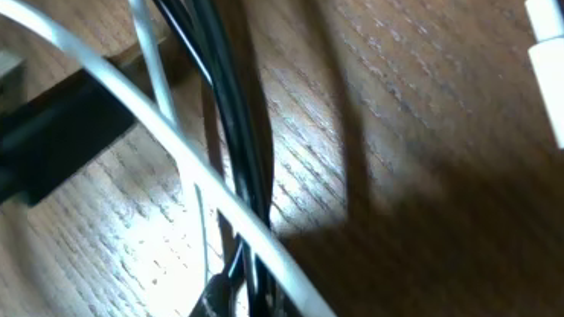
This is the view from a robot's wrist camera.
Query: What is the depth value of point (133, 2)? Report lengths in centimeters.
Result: Around 9.3 centimeters.
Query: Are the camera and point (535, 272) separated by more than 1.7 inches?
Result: yes
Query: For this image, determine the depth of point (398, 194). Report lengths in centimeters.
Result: Around 9.4 centimeters.
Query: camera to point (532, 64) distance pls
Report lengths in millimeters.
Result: 85 millimeters, roughly.
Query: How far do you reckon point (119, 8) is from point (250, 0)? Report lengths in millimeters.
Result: About 31 millimeters.
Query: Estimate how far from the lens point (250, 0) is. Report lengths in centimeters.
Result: It's 9.6 centimeters away.
